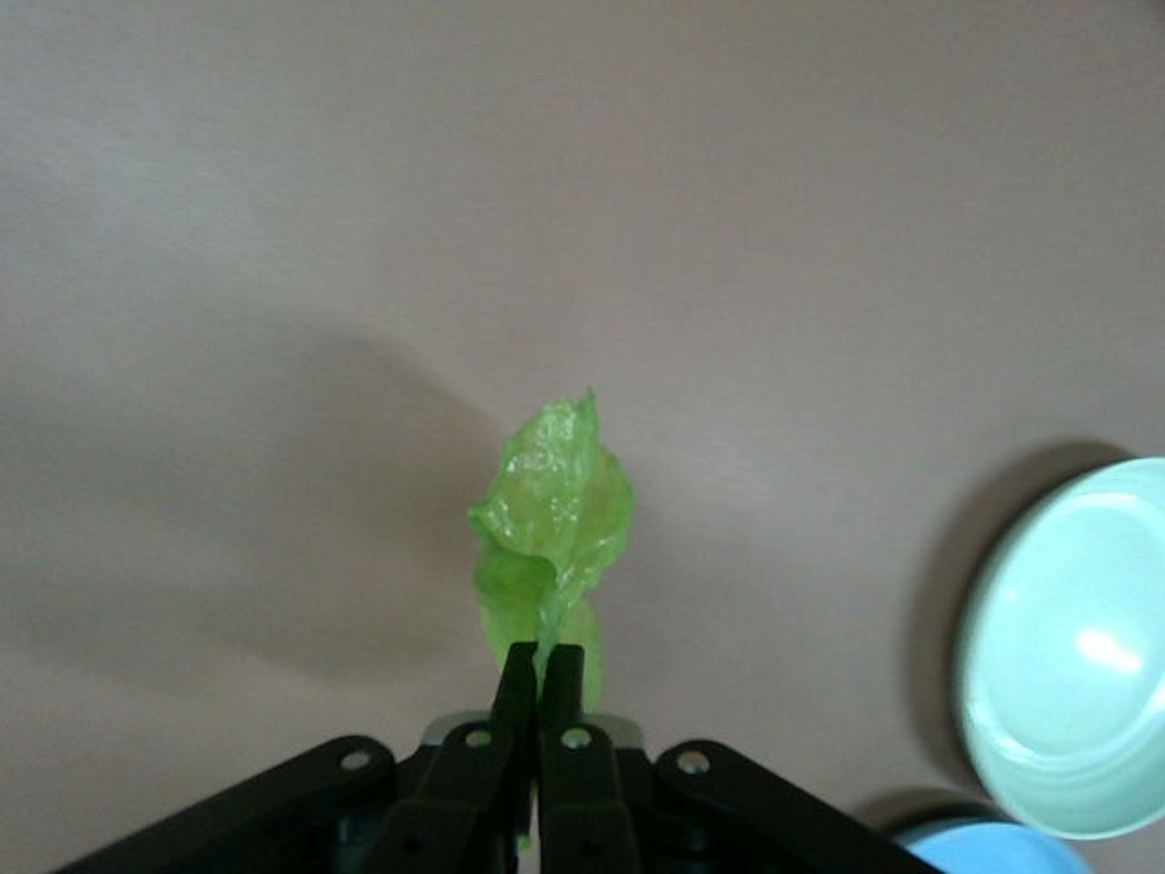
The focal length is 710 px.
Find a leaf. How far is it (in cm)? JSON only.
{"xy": [556, 519], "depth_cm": 16.2}
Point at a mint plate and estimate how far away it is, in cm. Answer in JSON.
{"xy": [1073, 676], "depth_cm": 36.7}
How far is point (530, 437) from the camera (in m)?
0.167
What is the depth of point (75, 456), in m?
0.239
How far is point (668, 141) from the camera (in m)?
0.283
